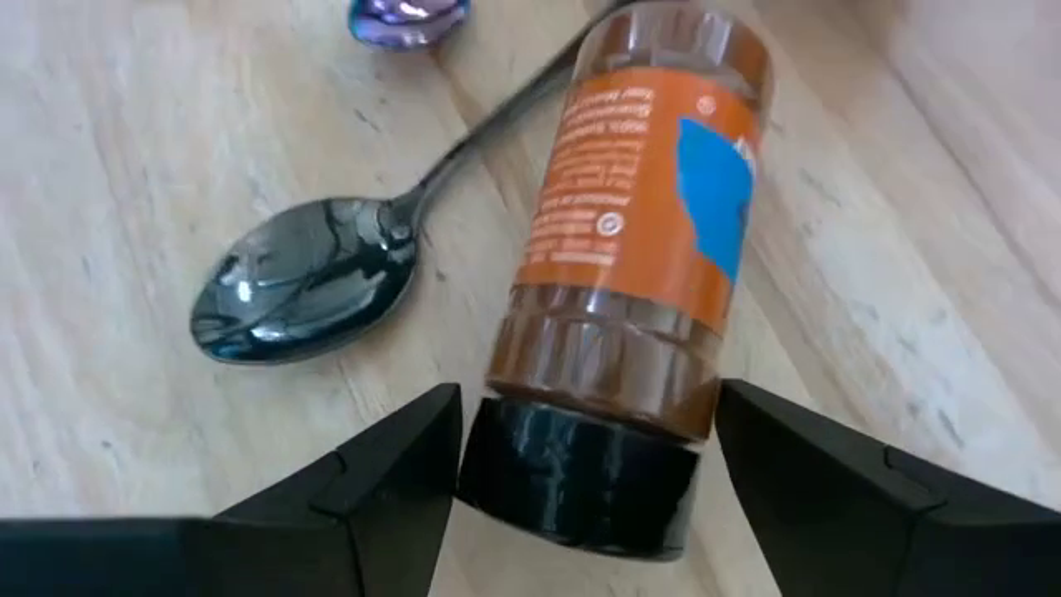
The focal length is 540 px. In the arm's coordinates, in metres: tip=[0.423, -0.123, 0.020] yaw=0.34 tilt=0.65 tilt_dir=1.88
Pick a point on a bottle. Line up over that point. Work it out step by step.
Bottle: at (630, 264)
Where the gripper would land: (584, 397)
Gap right in the image ≈ 0.006 m
Gap up in the image ≈ 0.019 m
Image right, in the arm's axes = (cos(yaw), sin(yaw)) = (cos(0.34), sin(0.34)) = (0.943, 0.333)
Image up, in the arm's axes = (-sin(yaw), cos(yaw)) = (-0.333, 0.943)
Move = gap right × image right + gap up × image up = 0.006 × (0.943, 0.333) + 0.019 × (-0.333, 0.943) = (-0.001, 0.020) m
Target = tip + move = (0.423, -0.123) + (-0.001, 0.020) = (0.422, -0.103) m
Length of the move = √((-0.001)² + 0.020²) = 0.02002 m
Lined up to begin with (within 0.02 m)? 0.02002 ≥ 0.02, so no
